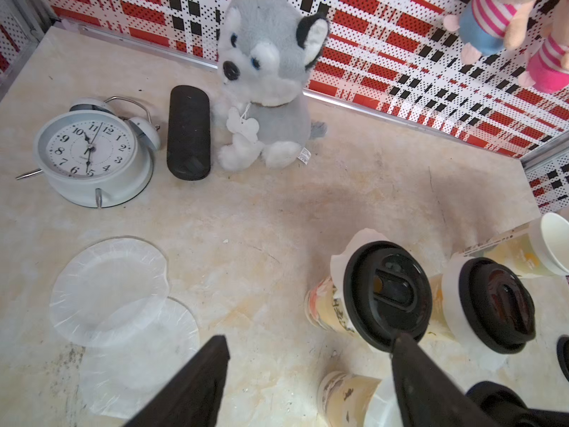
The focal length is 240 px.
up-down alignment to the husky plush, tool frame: Up: 0.121 meters
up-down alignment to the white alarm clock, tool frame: Up: 0.017 meters
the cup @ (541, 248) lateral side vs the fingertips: Right
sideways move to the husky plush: Left: 0.040 meters
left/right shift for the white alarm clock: Left: 0.275 meters
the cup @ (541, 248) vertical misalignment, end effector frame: Down: 0.106 meters
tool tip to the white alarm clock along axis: 0.241 meters
